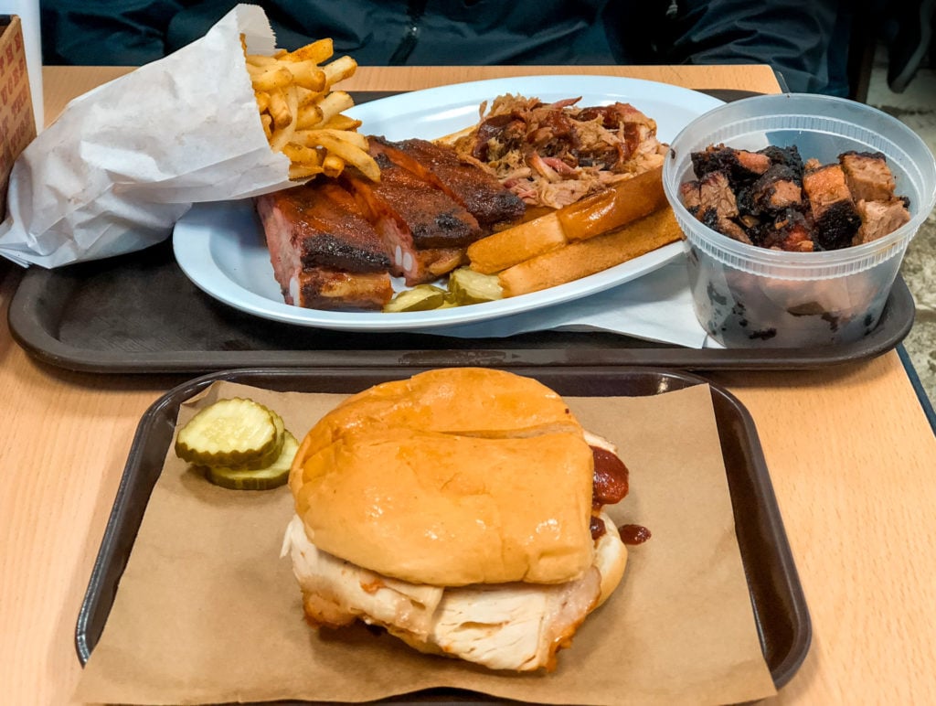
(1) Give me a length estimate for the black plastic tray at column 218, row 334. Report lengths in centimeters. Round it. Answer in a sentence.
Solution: The object referred to as the black plastic tray at column 218, row 334 is roughly 42 cm long.
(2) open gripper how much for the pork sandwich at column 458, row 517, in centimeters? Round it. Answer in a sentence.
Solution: The pork sandwich at column 458, row 517 is roughly 12 cm across.
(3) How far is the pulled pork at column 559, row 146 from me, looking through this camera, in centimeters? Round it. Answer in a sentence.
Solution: In this image, the depth of the pulled pork at column 559, row 146 is roughly 74 cm.
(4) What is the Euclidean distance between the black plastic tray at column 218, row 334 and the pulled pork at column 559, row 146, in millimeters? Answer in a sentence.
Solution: The distance from the black plastic tray at column 218, row 334 to the pulled pork at column 559, row 146 is 223 mm.
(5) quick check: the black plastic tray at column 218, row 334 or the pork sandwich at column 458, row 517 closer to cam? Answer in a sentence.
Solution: Comparing the black plastic tray at column 218, row 334 with the pork sandwich at column 458, row 517, the nearer to the camera is the pork sandwich.
